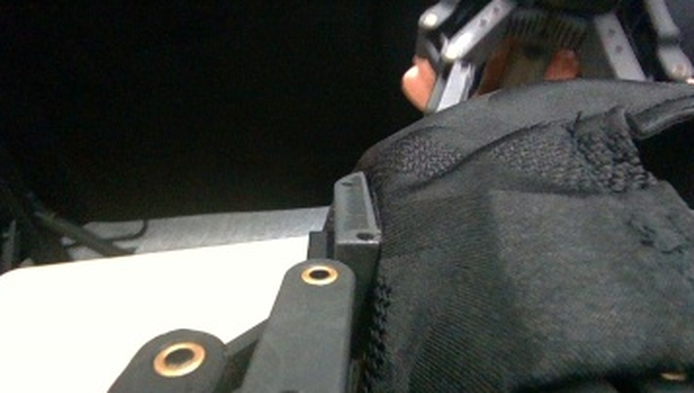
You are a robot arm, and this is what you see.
The vector from the spot at [0, 49] to the cloth at [545, 283] has a length of 146 cm.
Measured point to point, the spot at [133, 53] and the spot at [14, 109] are 44 cm apart.
Of the cloth at [545, 283] and the spot at [0, 49], the one farther from the camera is the spot at [0, 49].
In camera coordinates, the spot at [133, 53] has a depth of 107 cm.
Along the camera's viewing axis, the spot at [14, 109] is 118 cm out.
The spot at [170, 183] sits deeper in the scene than the spot at [265, 69], by 22 cm.
